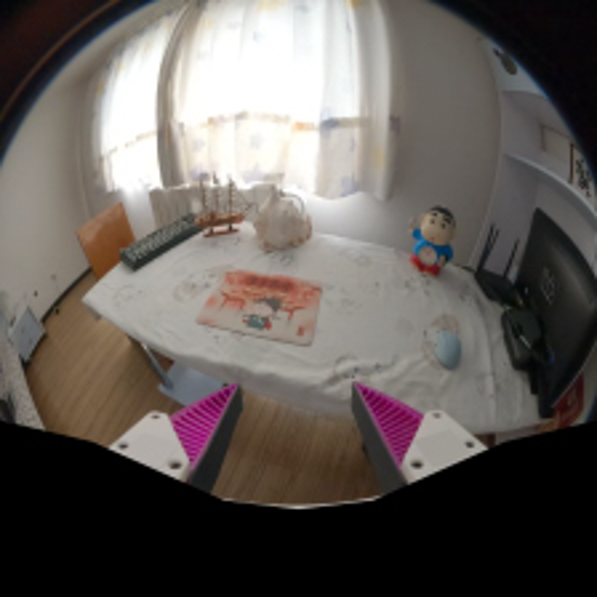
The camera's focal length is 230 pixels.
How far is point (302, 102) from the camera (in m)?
0.64
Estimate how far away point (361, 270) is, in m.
0.66
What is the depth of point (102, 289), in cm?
53.7
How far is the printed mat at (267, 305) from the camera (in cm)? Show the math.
Actual span ≈ 26.2 cm
Edge pixels: (211, 294), (316, 316)
Apparent span = √((316 − 211)² + (316 − 294)²) = 107 px
Distance from the camera = focal length × actual span ÷ apparent span = 230 × 26.2 ÷ 107 = 56.3 cm
